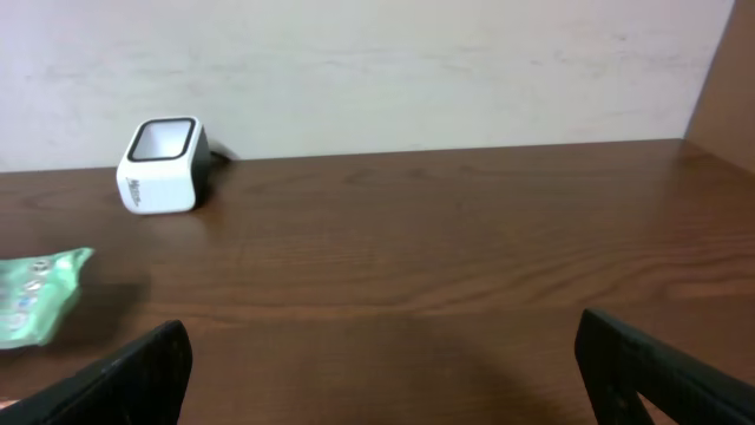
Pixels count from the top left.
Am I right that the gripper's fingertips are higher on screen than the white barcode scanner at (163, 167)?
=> No.
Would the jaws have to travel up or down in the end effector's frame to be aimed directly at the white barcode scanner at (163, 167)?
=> It's down in the gripper's frame.
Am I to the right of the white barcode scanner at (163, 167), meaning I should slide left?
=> yes
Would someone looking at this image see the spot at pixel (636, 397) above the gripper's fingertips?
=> No.
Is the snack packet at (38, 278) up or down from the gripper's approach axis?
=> The gripper should go down.
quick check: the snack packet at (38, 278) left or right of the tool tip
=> My answer: left.
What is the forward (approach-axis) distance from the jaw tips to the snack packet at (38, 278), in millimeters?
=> Still 147 millimeters.
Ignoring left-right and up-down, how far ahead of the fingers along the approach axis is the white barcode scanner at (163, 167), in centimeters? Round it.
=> Approx. 34 centimeters.
